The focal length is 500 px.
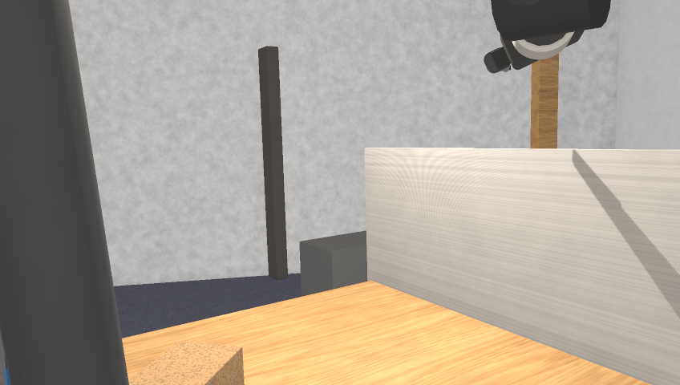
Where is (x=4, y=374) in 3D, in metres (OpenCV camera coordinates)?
(-0.215, 0.117, 0.319)

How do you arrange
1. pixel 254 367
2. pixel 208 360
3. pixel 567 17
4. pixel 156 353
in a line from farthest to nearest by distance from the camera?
pixel 156 353, pixel 254 367, pixel 208 360, pixel 567 17

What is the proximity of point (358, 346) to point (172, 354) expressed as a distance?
0.815 ft

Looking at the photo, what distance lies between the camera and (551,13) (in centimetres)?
32.7

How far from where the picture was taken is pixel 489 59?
1.642 ft

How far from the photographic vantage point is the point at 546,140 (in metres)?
2.474

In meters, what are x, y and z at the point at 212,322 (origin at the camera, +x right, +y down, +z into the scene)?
(-0.185, 0.189, 0.727)

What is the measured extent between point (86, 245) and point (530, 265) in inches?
21.60

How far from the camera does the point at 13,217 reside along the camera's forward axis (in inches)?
7.27

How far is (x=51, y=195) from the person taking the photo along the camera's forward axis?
0.619ft

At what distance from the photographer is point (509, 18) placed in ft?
1.133

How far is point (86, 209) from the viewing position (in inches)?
7.91

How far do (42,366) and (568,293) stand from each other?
0.550m

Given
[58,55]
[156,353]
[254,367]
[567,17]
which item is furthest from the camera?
[156,353]

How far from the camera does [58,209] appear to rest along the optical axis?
0.626 ft

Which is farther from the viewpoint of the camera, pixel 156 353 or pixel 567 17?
pixel 156 353

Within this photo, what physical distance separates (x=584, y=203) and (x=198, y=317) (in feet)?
7.523

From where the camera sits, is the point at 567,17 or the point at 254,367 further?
the point at 254,367

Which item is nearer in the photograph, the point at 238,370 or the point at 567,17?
the point at 567,17

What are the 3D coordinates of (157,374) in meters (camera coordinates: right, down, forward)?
(-0.155, 0.155, 0.424)

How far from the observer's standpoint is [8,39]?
17.7 cm

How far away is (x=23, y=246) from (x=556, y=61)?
8.712 ft
